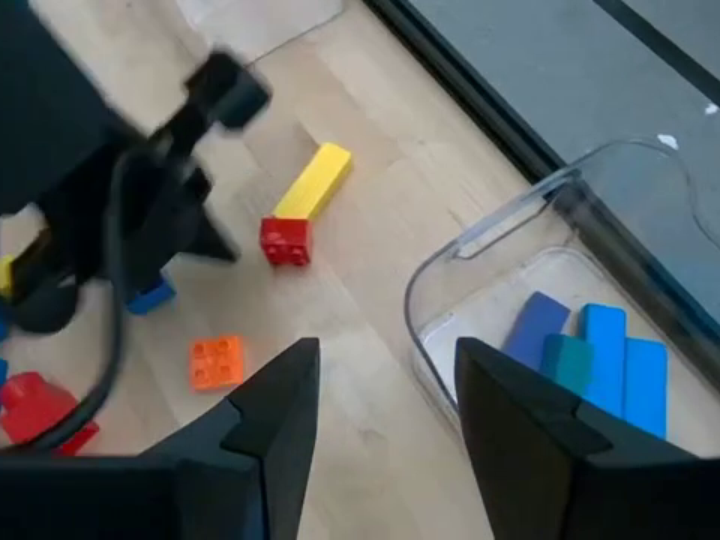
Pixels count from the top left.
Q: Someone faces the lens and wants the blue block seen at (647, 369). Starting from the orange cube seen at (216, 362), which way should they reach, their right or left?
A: left
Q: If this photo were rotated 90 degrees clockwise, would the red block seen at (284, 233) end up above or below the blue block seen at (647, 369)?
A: above
